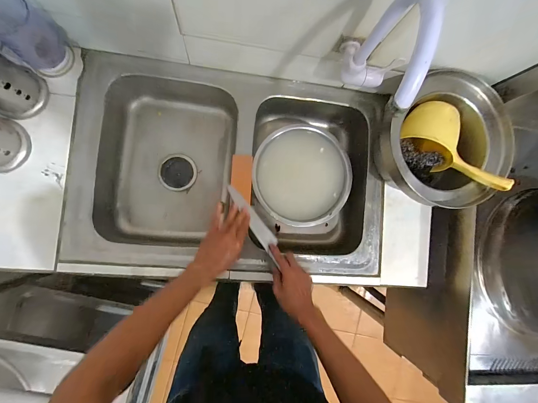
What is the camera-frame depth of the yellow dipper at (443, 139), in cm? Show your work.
Edge pixels: (421, 103), (502, 191)
True size across the view ~ 28.6 cm
Size in pixels = sqrt((502 - 421)**2 + (191 - 103)**2) = 120 px
Focal length ~ 260 px
Depth = focal length * true size / size in pixels = 260 * 28.6 / 120 = 62.0 cm
